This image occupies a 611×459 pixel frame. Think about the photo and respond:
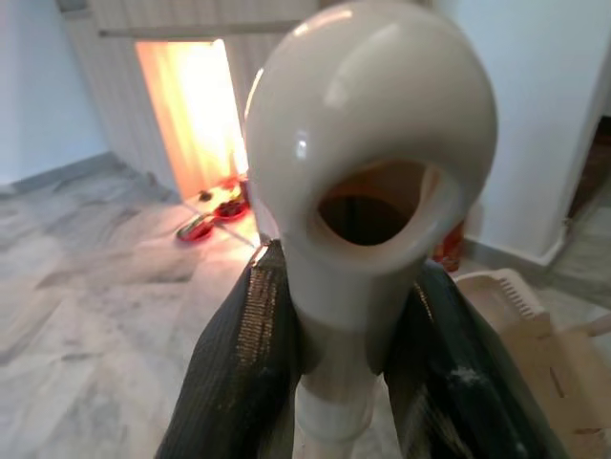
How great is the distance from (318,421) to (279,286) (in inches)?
1.91

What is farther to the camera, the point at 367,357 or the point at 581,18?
the point at 581,18

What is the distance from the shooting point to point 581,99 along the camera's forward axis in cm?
91.2

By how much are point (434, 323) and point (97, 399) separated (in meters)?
1.141

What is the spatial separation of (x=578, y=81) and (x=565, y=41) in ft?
0.316

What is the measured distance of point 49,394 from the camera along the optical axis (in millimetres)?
993

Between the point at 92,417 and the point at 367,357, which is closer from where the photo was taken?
the point at 367,357

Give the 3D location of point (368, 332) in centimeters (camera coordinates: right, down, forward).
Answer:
(1.0, 1.8, 6.7)

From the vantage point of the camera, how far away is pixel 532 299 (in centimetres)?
57.8

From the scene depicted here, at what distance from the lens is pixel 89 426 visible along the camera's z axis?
91.6 centimetres

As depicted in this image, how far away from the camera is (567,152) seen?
3.188ft

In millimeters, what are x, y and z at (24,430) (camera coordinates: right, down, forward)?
(-682, 480, 921)

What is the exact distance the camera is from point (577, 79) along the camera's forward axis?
2.972 ft

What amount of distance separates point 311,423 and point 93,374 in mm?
1150

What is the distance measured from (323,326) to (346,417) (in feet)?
0.146

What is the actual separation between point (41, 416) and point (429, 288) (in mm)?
1198

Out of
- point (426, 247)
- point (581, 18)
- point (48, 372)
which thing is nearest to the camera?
point (426, 247)

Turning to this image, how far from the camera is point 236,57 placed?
3.476ft

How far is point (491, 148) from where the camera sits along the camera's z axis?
0.063 meters

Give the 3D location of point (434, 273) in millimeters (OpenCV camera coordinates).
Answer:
(23, 8, 73)

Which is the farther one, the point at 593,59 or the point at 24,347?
the point at 24,347

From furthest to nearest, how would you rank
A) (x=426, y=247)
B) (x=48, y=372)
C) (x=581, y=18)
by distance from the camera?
(x=48, y=372) > (x=581, y=18) > (x=426, y=247)

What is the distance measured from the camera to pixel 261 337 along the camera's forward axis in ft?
0.199
